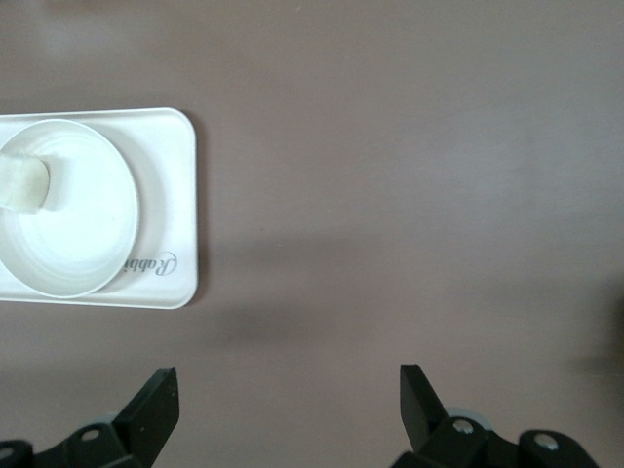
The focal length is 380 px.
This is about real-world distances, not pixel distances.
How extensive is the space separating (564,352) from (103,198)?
0.508 m

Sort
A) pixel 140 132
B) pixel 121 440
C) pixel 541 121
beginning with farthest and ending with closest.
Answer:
pixel 140 132 → pixel 541 121 → pixel 121 440

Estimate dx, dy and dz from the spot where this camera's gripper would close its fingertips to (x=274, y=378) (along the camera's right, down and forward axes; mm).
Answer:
(-33, 96, 246)

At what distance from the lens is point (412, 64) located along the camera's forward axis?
36.5cm

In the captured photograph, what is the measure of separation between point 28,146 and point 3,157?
30 mm

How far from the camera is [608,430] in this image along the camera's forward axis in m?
0.358

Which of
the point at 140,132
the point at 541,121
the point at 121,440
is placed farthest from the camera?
the point at 140,132

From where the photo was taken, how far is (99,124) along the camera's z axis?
0.422 m

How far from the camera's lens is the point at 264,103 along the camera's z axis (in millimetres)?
391

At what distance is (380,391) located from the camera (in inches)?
15.40

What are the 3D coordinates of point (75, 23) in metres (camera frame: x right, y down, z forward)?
(-0.269, -0.238, 0.421)

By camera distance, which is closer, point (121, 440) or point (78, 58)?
point (121, 440)

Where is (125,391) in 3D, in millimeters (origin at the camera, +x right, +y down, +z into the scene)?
(-223, 184, 440)

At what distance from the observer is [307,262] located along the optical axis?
1.297 ft

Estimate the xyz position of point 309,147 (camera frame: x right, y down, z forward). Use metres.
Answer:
(-0.005, -0.090, 0.387)

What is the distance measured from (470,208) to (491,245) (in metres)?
0.041

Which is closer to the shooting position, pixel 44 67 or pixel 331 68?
pixel 331 68

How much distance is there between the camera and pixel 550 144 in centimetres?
35.0

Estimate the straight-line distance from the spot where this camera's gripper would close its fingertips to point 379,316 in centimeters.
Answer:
23.7

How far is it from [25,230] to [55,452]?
0.442m

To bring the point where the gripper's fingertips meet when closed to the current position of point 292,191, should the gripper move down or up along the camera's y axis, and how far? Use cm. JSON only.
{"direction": "up", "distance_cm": 10.5}

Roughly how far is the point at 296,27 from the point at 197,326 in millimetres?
334

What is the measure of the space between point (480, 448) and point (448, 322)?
11.66 inches

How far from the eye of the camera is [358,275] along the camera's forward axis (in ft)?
1.271

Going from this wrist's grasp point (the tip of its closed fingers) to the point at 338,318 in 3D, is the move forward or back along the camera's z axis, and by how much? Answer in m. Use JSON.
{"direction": "forward", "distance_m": 0.230}

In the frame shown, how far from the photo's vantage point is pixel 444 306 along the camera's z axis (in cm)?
37.5

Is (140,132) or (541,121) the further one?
(140,132)
